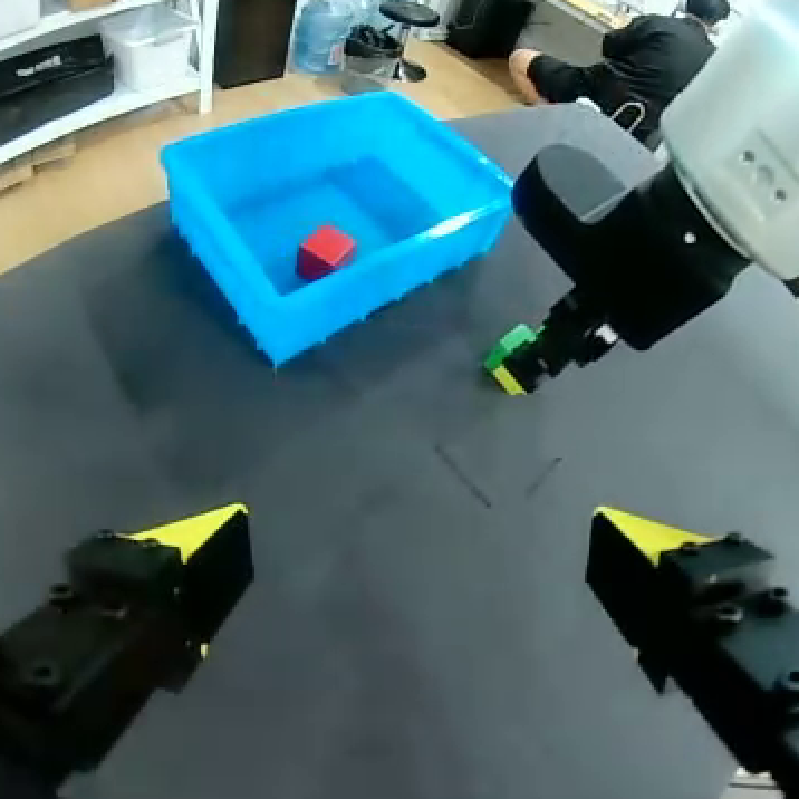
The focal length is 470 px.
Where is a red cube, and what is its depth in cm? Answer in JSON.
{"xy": [326, 251], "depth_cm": 31.0}
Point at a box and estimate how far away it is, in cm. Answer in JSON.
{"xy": [333, 208], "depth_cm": 37.6}
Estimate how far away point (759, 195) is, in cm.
12.9
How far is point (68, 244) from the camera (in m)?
0.290
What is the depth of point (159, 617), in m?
0.058
